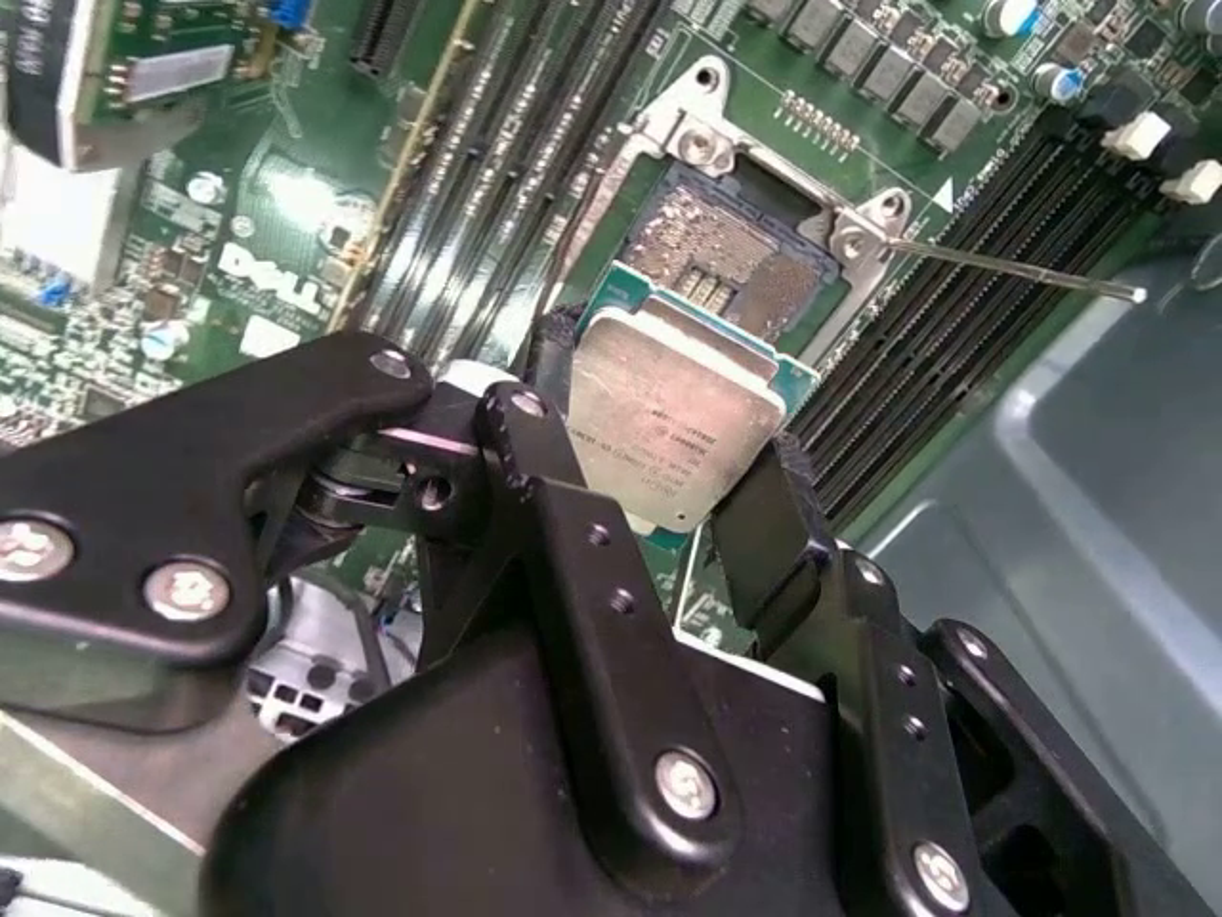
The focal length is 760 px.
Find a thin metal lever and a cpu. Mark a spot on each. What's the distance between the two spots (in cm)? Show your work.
Thin metal lever: pixel (1012, 268), depth ≈ 14.6 cm
Cpu: pixel (669, 409), depth ≈ 14.9 cm
Offset across the image ≈ 7.2 cm
Depth offset = 14.9 - 14.6 = 0.3 cm
Distance = √(offset across the image² + depth offset²) = √(7.2² + 0.3²) = 7.2 cm
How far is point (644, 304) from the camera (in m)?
0.144
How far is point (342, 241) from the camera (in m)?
0.193
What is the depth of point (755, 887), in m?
0.065
